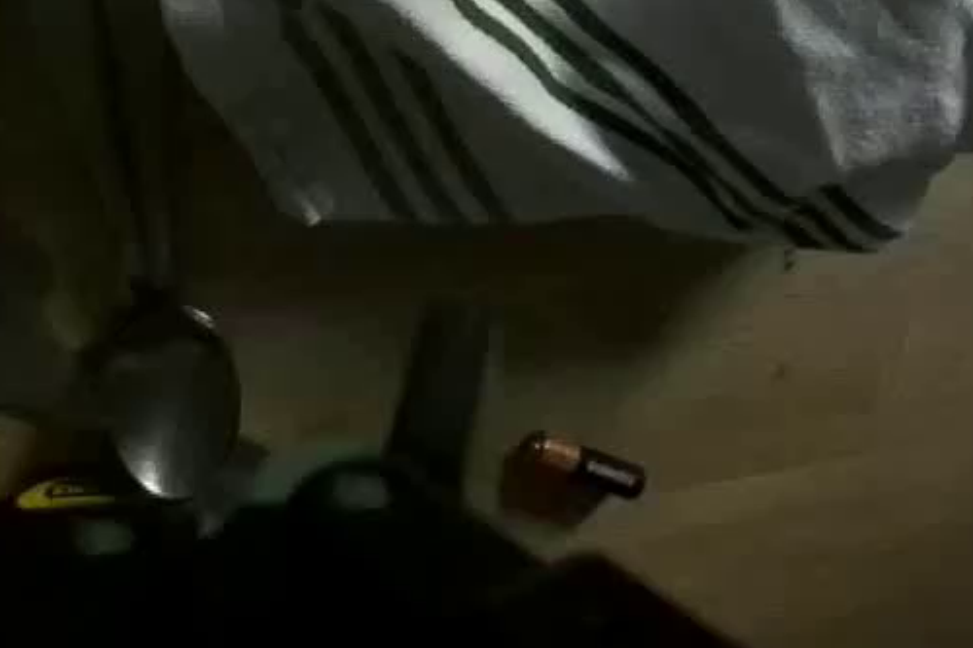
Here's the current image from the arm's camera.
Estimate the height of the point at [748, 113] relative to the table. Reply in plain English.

It's 6 cm up.

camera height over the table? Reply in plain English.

It's 39 cm up.

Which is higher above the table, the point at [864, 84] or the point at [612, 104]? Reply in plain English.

It's the point at [864, 84].

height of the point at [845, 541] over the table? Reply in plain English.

Its height is 0 cm.

